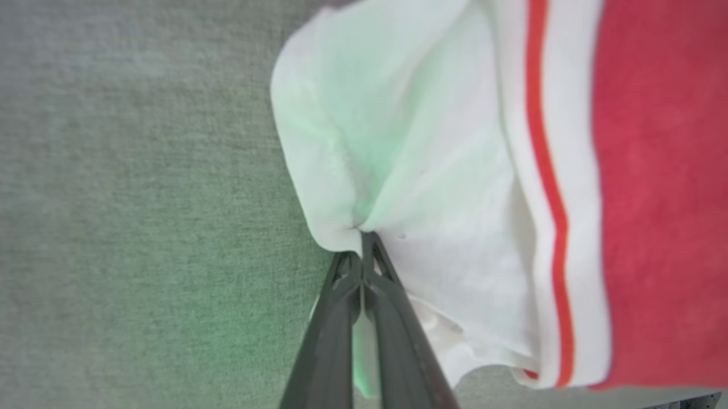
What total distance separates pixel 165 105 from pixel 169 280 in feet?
0.200

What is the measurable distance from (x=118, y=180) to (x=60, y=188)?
0.020 meters

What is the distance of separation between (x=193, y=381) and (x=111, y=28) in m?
0.133

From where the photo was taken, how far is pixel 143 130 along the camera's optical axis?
8.4 cm

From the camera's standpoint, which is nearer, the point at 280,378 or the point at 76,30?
the point at 76,30

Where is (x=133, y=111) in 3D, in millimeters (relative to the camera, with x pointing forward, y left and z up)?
(82, 70, 26)

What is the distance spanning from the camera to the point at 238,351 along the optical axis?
11.3 cm

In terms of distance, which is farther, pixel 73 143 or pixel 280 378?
pixel 280 378

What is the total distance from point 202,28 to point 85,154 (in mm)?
54

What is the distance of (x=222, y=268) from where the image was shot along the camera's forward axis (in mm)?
100

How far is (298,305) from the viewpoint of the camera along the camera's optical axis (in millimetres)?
108

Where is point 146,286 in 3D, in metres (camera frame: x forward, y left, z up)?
(0.099, 0.079, -0.032)

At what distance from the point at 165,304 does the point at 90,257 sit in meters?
0.030

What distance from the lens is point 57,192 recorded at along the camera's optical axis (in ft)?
0.283

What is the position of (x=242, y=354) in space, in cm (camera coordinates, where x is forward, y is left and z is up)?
(11.3, 4.9, -6.5)

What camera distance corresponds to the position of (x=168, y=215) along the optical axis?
9.2 cm

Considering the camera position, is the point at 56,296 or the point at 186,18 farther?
the point at 56,296

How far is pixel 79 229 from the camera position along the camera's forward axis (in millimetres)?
91

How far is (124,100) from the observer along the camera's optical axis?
0.081 metres

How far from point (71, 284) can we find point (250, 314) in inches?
2.61

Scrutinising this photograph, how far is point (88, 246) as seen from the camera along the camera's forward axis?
9.3 centimetres
